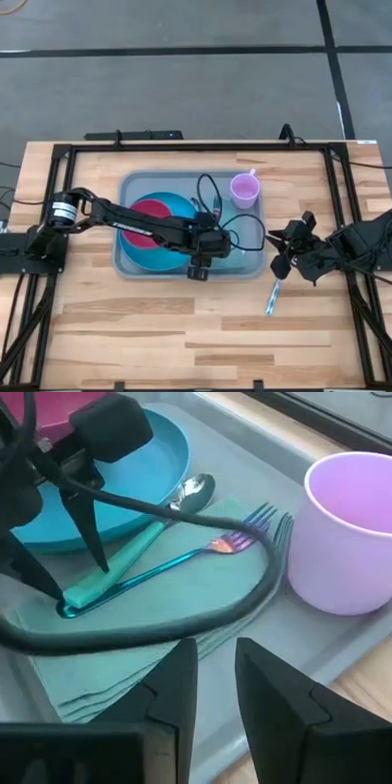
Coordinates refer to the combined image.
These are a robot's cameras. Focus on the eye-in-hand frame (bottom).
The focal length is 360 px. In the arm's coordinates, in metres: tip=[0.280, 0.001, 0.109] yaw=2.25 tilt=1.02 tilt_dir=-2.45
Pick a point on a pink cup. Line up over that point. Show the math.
Pink cup: at (377, 522)
Going straight down, the gripper lands at: (204, 752)
Error right in the image: about 0.129 m
Error up in the image: about 0.146 m
Image right, in the arm's axes = (cos(yaw), sin(yaw)) = (cos(2.25), sin(2.25)) = (-0.628, 0.778)
Image up, in the arm's axes = (-sin(yaw), cos(yaw)) = (-0.778, -0.628)
Move = error right * image right + error up * image up = 0.129 * (-0.628, 0.778) + 0.146 * (-0.778, -0.628) = (-0.195, 0.009) m
Target = tip + move = (0.280, 0.001) + (-0.195, 0.009) = (0.085, 0.010) m
Length of the move = sqrt((-0.195)^2 + 0.009^2) = 0.195 m
Lined up before the move (within 0.02 m)? 0.195 >= 0.02, so no
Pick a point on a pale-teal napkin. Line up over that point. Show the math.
Pale-teal napkin: at (157, 600)
Going straight down, the gripper lands at: (204, 752)
Error right in the image: about -0.034 m
Error up in the image: about 0.115 m
Image right, in the arm's axes = (cos(yaw), sin(yaw)) = (cos(2.25), sin(2.25)) = (-0.628, 0.778)
Image up, in the arm's axes = (-sin(yaw), cos(yaw)) = (-0.778, -0.628)
Move = error right * image right + error up * image up = -0.034 * (-0.628, 0.778) + 0.115 * (-0.778, -0.628) = (-0.068, -0.099) m
Target = tip + move = (0.280, 0.001) + (-0.068, -0.099) = (0.212, -0.098) m
Length of the move = sqrt((-0.068)^2 + (-0.099)^2) = 0.120 m
Lined up before the move (within 0.02 m)? 0.120 >= 0.02, so no
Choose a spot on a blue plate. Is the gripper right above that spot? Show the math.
Blue plate: at (148, 457)
Going straight down, the gripper lands at: (204, 752)
Error right in the image: about -0.053 m
Error up in the image: about 0.305 m
Image right, in the arm's axes = (cos(yaw), sin(yaw)) = (cos(2.25), sin(2.25)) = (-0.628, 0.778)
Image up, in the arm's axes = (-sin(yaw), cos(yaw)) = (-0.778, -0.628)
Move = error right * image right + error up * image up = -0.053 * (-0.628, 0.778) + 0.305 * (-0.778, -0.628) = (-0.204, -0.233) m
Target = tip + move = (0.280, 0.001) + (-0.204, -0.233) = (0.076, -0.232) m
Length of the move = sqrt((-0.204)^2 + (-0.233)^2) = 0.310 m
Lined up (within 0.02 m)? 0.310 >= 0.02, so no
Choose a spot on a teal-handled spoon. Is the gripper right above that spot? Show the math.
Teal-handled spoon: at (158, 529)
Going straight down, the gripper lands at: (204, 752)
Error right in the image: about -0.037 m
Error up in the image: about 0.189 m
Image right, in the arm's axes = (cos(yaw), sin(yaw)) = (cos(2.25), sin(2.25)) = (-0.628, 0.778)
Image up, in the arm's axes = (-sin(yaw), cos(yaw)) = (-0.778, -0.628)
Move = error right * image right + error up * image up = -0.037 * (-0.628, 0.778) + 0.189 * (-0.778, -0.628) = (-0.124, -0.147) m
Target = tip + move = (0.280, 0.001) + (-0.124, -0.147) = (0.156, -0.146) m
Length of the move = sqrt((-0.124)^2 + (-0.147)^2) = 0.192 m
Lined up (within 0.02 m)? 0.192 >= 0.02, so no
